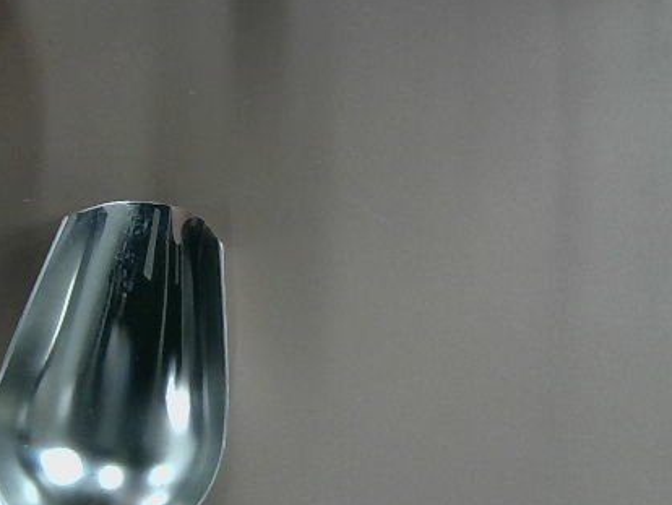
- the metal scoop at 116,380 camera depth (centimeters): 32
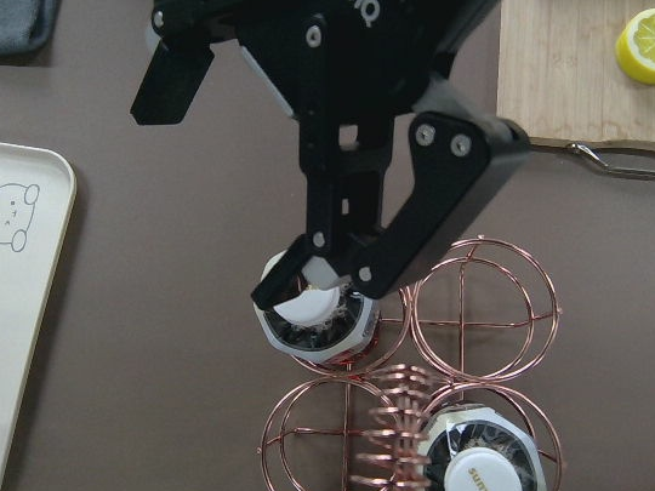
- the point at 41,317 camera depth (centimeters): 46
